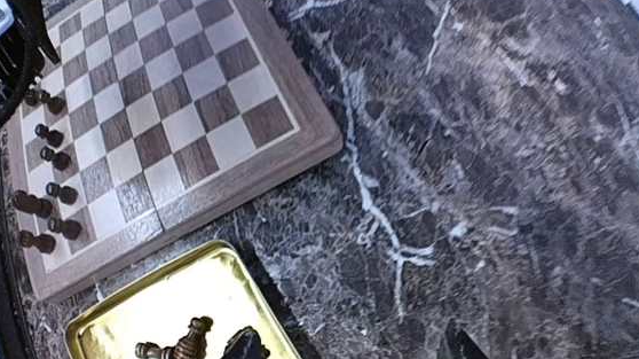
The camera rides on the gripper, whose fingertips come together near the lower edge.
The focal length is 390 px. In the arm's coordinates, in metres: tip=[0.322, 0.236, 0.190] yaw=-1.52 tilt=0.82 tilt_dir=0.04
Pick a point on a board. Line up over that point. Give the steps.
Board: pixel (195, 111)
Where the gripper would land: (349, 316)
Offset right in the image ~ -0.117 m
Offset up in the image ~ 0.142 m
Image right, in the arm's axes = (cos(yaw), sin(yaw)) = (cos(-1.52), sin(-1.52)) = (0.051, -0.999)
Image up, in the arm's axes = (-sin(yaw), cos(yaw)) = (0.999, 0.051)
Move = offset right * image right + offset up * image up = -0.117 * (0.051, -0.999) + 0.142 * (0.999, 0.051) = (0.136, 0.124) m
Target = tip + move = (0.322, 0.236) + (0.136, 0.124) = (0.458, 0.360) m
Length of the move = sqrt(0.136**2 + 0.124**2) = 0.184 m
Lined up before moving (within 0.02 m)? 0.184 >= 0.02, so no
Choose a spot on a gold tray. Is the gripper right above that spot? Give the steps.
Gold tray: pixel (207, 281)
Where the gripper would land: (349, 316)
Offset right in the image ~ -0.103 m
Offset up in the image ~ 0.020 m
Image right, in the arm's axes = (cos(yaw), sin(yaw)) = (cos(-1.52), sin(-1.52)) = (0.051, -0.999)
Image up, in the arm's axes = (-sin(yaw), cos(yaw)) = (0.999, 0.051)
Move = offset right * image right + offset up * image up = -0.103 * (0.051, -0.999) + 0.020 * (0.999, 0.051) = (0.015, 0.104) m
Target = tip + move = (0.322, 0.236) + (0.015, 0.104) = (0.337, 0.340) m
Length of the move = sqrt(0.015**2 + 0.104**2) = 0.105 m
Lined up (within 0.02 m)? 0.105 >= 0.02, so no
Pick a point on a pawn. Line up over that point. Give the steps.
Pawn: pixel (53, 137)
Where the gripper would land: (349, 316)
Offset right in the image ~ -0.253 m
Offset up in the image ~ 0.121 m
Image right, in the arm's axes = (cos(yaw), sin(yaw)) = (cos(-1.52), sin(-1.52)) = (0.051, -0.999)
Image up, in the arm's axes = (-sin(yaw), cos(yaw)) = (0.999, 0.051)
Move = offset right * image right + offset up * image up = -0.253 * (0.051, -0.999) + 0.121 * (0.999, 0.051) = (0.108, 0.259) m
Target = tip + move = (0.322, 0.236) + (0.108, 0.259) = (0.430, 0.495) m
Length of the move = sqrt(0.108**2 + 0.259**2) = 0.281 m
Lined up before moving (within 0.02 m)? 0.281 >= 0.02, so no
